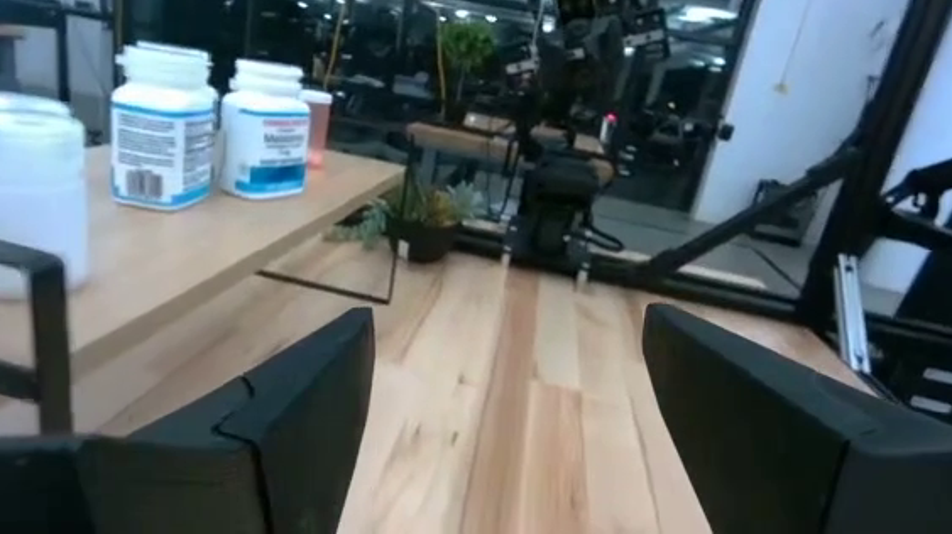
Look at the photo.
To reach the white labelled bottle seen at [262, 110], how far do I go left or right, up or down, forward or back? I can touch the white labelled bottle seen at [262, 110] with my fingertips by moving 130 mm to the left, 14 mm up and 240 mm forward.
